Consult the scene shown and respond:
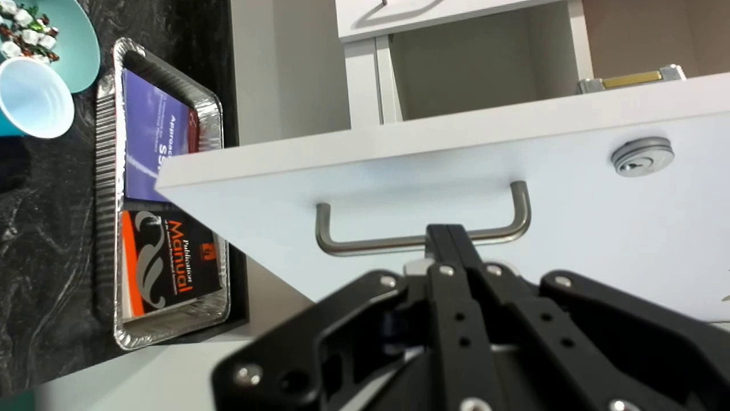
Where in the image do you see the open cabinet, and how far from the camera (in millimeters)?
(474, 63), 843 millimeters

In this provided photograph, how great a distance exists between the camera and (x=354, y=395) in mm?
108

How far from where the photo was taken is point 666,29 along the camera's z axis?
26.05 inches

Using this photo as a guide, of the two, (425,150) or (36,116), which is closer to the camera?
(425,150)

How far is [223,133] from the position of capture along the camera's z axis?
1.029 m

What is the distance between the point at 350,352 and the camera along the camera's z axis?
10.6 cm

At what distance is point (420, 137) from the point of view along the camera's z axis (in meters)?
0.183

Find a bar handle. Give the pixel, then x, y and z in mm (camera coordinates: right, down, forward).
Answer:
(370, 246), at (1, 20, 205)

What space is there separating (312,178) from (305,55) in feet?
2.905

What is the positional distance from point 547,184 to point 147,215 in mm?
766

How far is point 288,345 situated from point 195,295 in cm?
86.5

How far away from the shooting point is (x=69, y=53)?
2.230 ft

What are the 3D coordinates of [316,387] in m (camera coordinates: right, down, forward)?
(-0.010, 0.037, 0.086)

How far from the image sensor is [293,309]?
98.2cm

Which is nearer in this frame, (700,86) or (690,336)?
(690,336)

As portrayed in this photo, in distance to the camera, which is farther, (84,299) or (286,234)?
(84,299)

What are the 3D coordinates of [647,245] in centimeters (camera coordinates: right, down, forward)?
(18.0, 2.5, 27.0)

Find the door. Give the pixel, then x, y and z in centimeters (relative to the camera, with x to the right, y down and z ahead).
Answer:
(274,216), at (-5.3, 0.6, 23.6)

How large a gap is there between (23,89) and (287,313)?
650mm

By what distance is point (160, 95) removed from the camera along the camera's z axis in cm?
83.6
